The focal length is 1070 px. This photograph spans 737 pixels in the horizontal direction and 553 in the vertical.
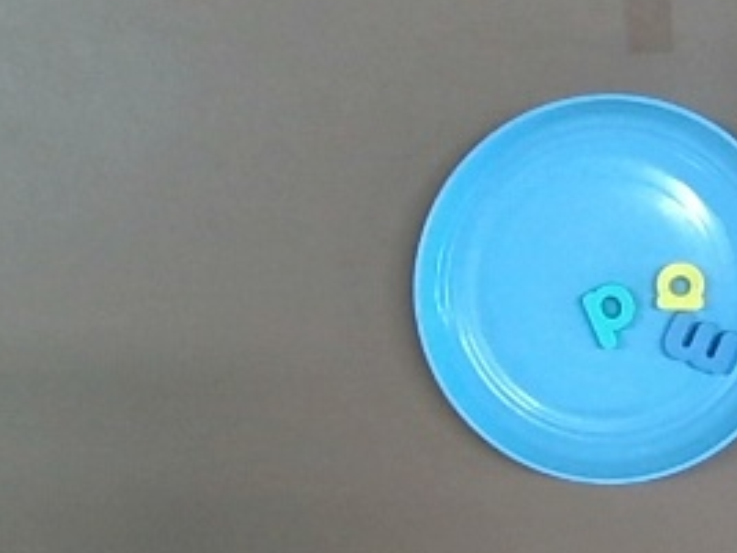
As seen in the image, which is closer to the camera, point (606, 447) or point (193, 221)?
point (606, 447)

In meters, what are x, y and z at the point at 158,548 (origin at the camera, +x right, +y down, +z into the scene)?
(-0.113, 0.150, 0.607)

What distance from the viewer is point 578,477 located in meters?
0.538

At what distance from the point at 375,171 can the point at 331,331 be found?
8.8cm

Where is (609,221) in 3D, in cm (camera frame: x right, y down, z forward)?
(12.5, -2.9, 54.4)

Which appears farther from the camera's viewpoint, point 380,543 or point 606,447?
point 380,543

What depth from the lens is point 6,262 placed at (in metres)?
0.611

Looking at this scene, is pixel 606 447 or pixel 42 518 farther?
pixel 42 518

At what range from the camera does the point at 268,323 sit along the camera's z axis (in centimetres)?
58.6

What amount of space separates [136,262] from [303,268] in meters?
0.090

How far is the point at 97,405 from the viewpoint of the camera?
1.994 feet

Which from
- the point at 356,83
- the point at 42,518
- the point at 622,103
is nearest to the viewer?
the point at 622,103

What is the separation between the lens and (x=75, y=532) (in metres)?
0.616

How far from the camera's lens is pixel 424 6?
558 mm

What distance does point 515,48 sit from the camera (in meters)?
0.551

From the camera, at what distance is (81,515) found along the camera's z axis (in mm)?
614

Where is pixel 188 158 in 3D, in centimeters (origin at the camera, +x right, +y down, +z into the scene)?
(-9.2, -6.2, 58.8)

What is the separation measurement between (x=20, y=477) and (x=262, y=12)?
285 mm

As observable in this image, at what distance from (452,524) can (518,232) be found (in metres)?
0.162

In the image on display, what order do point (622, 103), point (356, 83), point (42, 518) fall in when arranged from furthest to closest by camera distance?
1. point (42, 518)
2. point (356, 83)
3. point (622, 103)

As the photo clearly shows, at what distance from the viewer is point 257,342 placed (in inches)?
23.16

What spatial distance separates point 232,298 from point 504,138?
6.70 inches

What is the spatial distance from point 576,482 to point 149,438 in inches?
9.16
